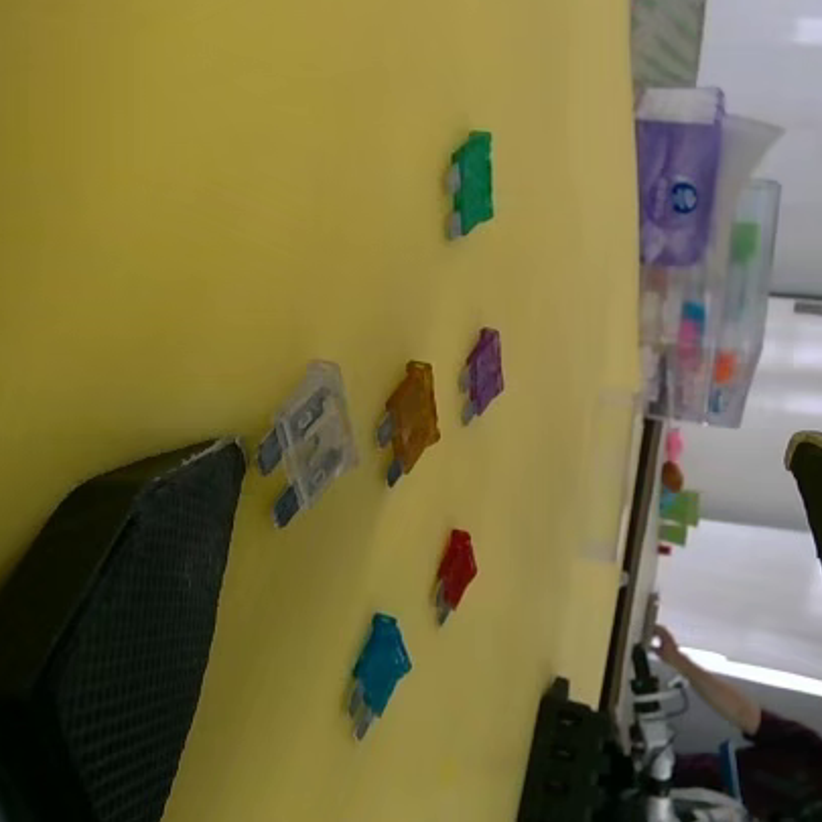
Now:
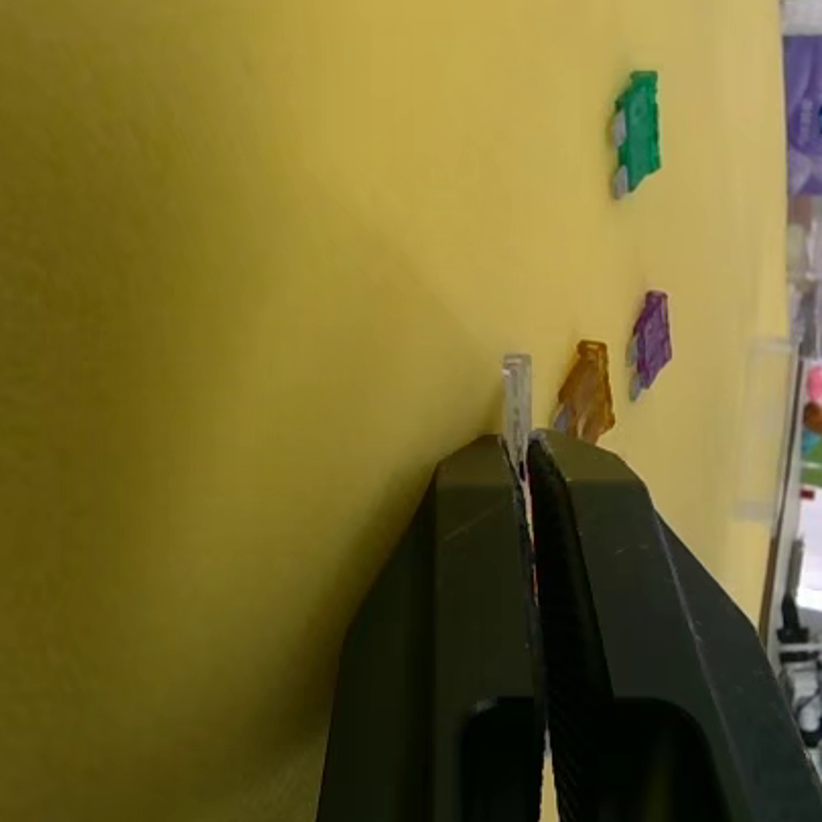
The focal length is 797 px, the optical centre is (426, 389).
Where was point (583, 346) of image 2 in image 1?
[411, 365]
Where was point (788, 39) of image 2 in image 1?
[646, 124]
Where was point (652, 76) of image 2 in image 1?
[487, 136]
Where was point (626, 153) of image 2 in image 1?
[460, 201]
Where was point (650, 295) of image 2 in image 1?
[484, 331]
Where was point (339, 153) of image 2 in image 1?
[175, 165]
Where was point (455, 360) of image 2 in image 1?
[278, 356]
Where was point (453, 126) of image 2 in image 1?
[285, 156]
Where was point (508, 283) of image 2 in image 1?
[335, 297]
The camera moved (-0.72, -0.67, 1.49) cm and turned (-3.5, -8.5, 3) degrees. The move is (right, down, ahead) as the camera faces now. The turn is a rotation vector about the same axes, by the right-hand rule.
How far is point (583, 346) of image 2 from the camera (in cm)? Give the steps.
Same point in image 1: (411, 365)
Lens distortion: small
Corrected for the turn = (411, 365) rotated by (3.5, 8.5, -3) degrees = (527, 313)
Disparity in x = 527 - 583 = -56 px
Pixels from centre = 527 - 426 = 101 px
Depth = (focal length · move right - pixels from centre · move ahead) / disparity = (797 · (-0.72) - 101 · 1.49) / (-56) = (-573.84 - 150.49) / (-56) = -724.33 / (-56) = 12.9 cm
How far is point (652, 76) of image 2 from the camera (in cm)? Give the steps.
Same point in image 1: (487, 136)
Lens distortion: small
Corrected for the turn = (487, 136) rotated by (3.5, 8.5, -3) degrees = (595, 69)
Disparity in x = 595 - 652 = -57 px
Pixels from centre = 595 - 426 = 169 px
Depth = (focal length · move right - pixels from centre · move ahead) / disparity = (797 · (-0.72) - 169 · 1.49) / (-57) = (-573.84 - 251.81) / (-57) = -825.65 / (-57) = 14.5 cm
